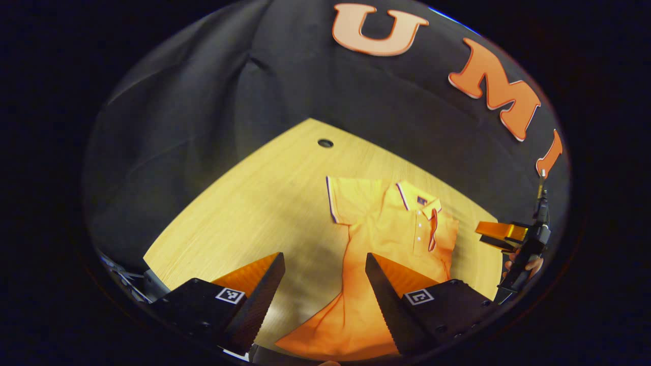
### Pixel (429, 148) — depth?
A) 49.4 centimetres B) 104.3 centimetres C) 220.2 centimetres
A)

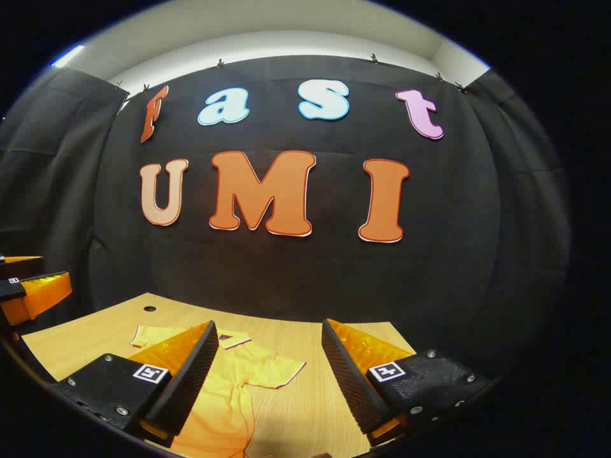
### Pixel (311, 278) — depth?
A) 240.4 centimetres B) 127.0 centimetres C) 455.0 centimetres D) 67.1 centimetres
D)

